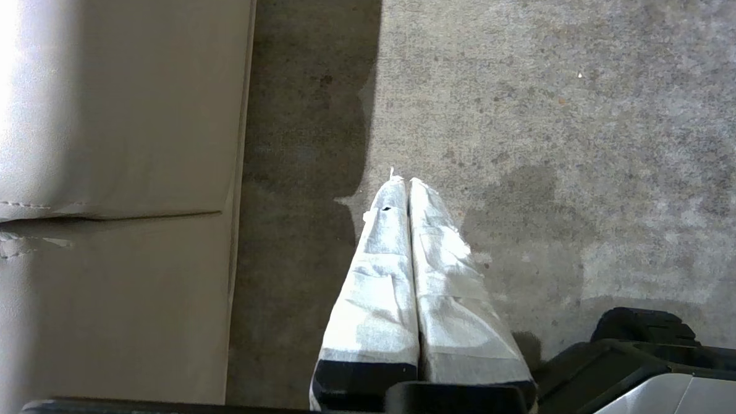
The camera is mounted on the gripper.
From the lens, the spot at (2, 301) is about 162mm away.
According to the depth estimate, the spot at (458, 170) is 565mm from the camera.
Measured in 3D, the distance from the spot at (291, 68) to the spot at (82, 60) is 419mm.
